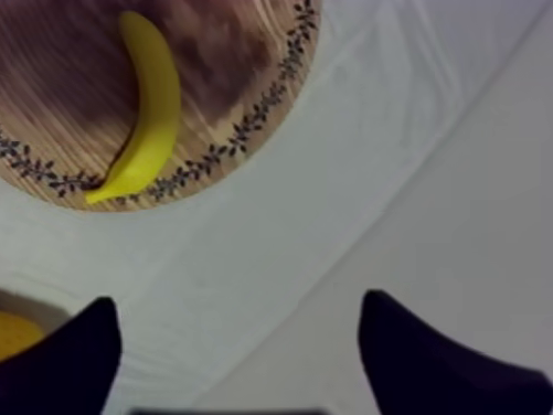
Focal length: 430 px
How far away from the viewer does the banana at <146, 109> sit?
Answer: approximately 29.1 cm
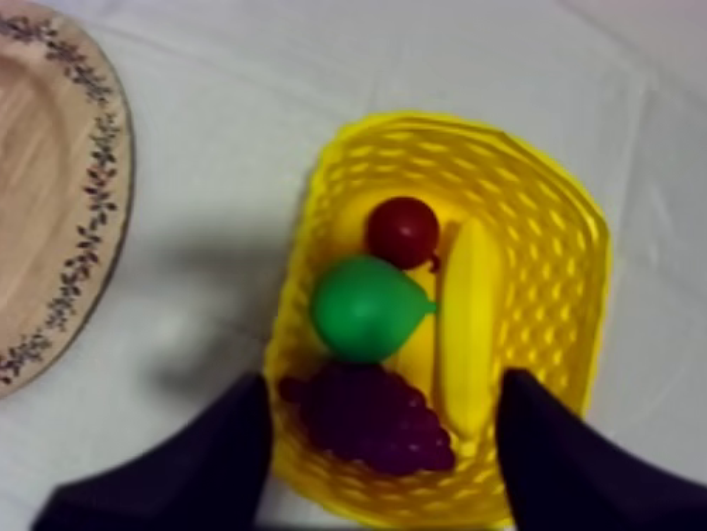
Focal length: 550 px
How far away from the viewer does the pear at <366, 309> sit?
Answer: approximately 30.6 cm
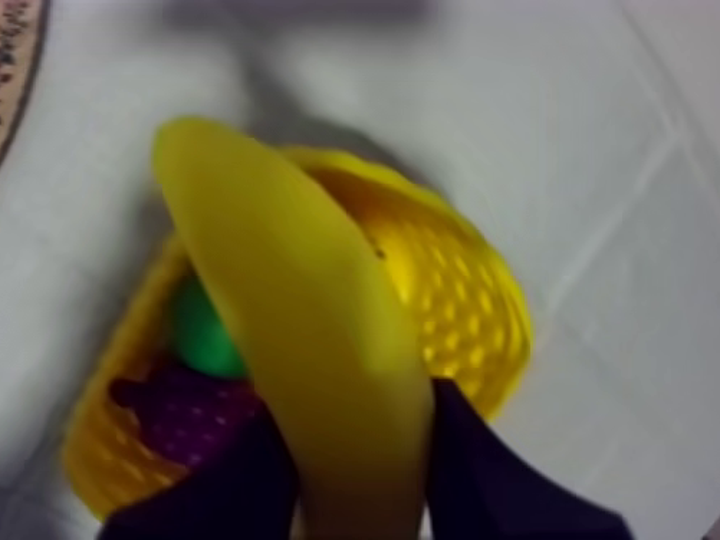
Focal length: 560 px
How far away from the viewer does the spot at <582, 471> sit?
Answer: approximately 43.9 cm
